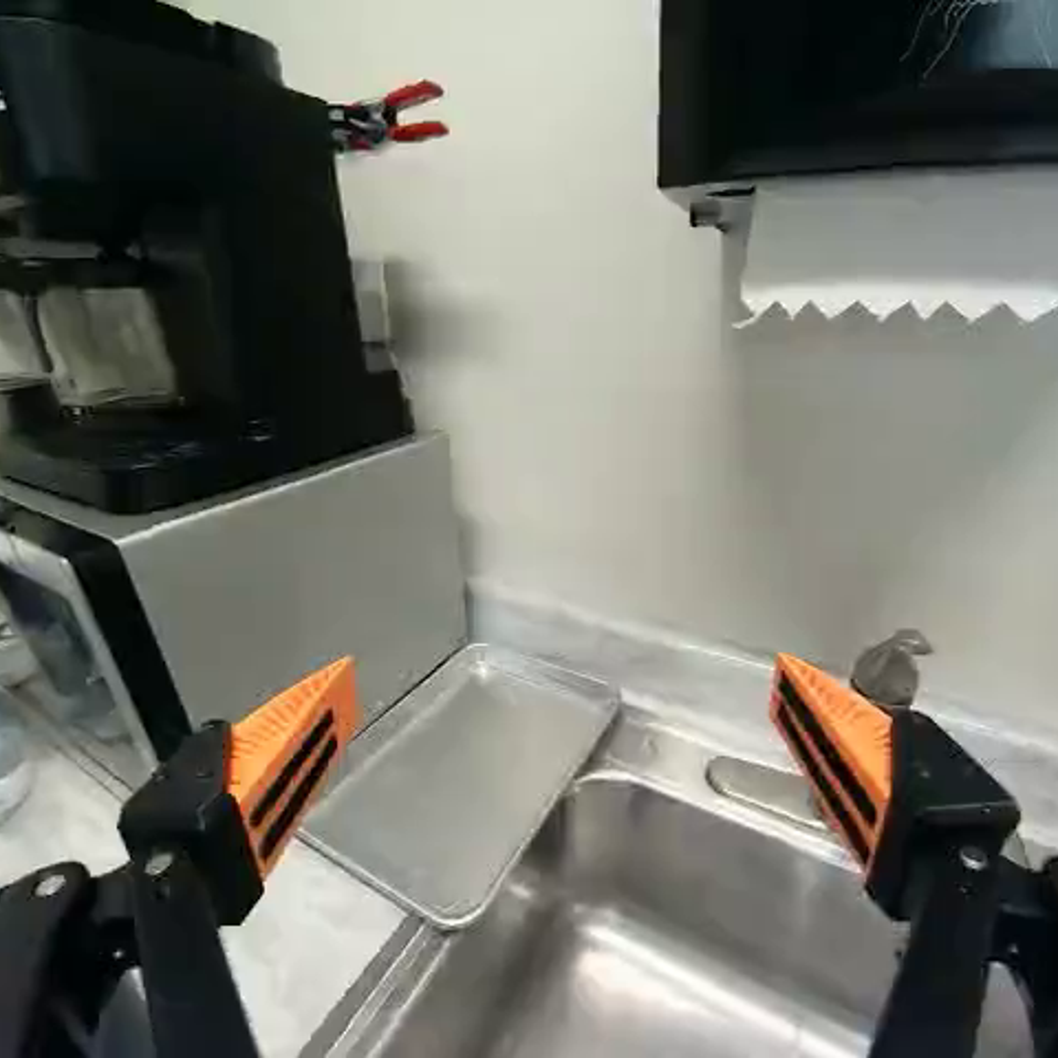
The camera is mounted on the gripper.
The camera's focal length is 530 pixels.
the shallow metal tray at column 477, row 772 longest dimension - 32.1 centimeters
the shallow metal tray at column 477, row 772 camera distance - 57.1 centimeters
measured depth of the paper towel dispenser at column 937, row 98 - 21.8 centimeters
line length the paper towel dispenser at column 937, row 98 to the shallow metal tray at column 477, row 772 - 61.3 centimeters
